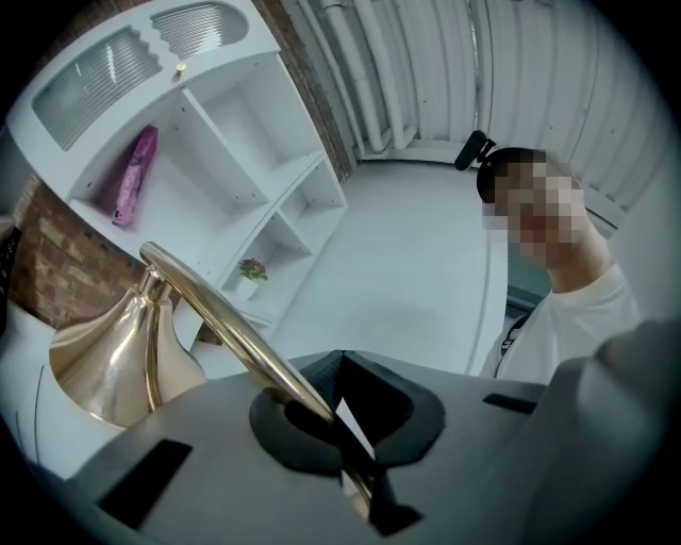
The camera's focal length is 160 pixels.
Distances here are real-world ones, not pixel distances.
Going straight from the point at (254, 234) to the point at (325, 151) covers 432 mm.
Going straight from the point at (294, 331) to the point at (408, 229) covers 806 mm.
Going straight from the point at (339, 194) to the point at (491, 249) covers 793 mm.
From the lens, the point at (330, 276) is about 840 mm away.
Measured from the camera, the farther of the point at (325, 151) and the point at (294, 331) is the point at (294, 331).
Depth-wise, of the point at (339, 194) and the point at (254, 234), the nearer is the point at (254, 234).
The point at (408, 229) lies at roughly 832 mm from the camera.
